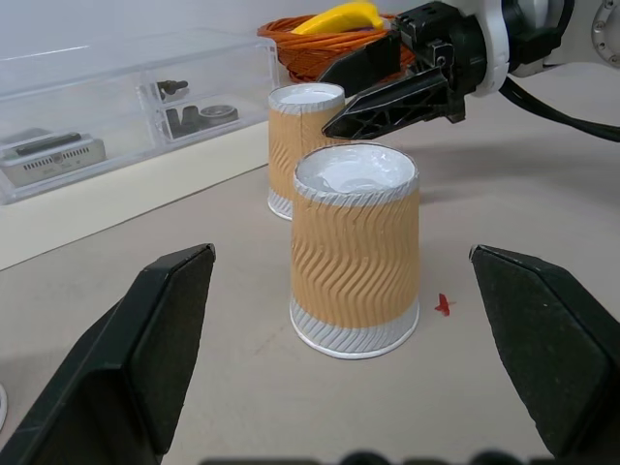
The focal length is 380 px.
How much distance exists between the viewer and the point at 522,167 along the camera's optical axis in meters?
0.330

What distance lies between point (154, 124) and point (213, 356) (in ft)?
0.940

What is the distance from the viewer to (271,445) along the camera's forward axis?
0.515 ft

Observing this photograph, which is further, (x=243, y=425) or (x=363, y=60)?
(x=363, y=60)

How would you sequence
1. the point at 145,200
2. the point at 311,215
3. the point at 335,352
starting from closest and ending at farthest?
the point at 311,215 → the point at 335,352 → the point at 145,200

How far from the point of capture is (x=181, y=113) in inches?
15.97

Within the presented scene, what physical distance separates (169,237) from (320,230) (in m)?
0.162

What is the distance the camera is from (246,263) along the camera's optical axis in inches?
9.95

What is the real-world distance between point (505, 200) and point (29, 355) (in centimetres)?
32.5

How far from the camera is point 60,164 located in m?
0.355

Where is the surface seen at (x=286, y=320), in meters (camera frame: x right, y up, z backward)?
(-0.013, -0.048, -0.212)

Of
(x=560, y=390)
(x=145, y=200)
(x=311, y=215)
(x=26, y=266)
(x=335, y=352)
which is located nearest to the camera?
(x=560, y=390)

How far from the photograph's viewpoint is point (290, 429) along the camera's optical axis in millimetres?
162

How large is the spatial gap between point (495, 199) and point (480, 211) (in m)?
0.023

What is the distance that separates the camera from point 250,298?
22.7 centimetres

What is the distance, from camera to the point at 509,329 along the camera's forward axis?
0.086 metres

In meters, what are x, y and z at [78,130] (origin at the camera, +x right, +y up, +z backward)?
(-0.215, 0.097, -0.354)

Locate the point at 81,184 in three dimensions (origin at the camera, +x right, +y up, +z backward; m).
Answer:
(-0.219, 0.048, -0.366)

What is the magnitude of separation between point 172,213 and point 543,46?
0.285 m

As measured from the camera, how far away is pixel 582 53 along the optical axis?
230mm

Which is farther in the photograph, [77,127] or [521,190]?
[77,127]

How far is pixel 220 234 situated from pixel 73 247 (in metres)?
0.110

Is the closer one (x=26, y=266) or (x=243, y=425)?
(x=243, y=425)
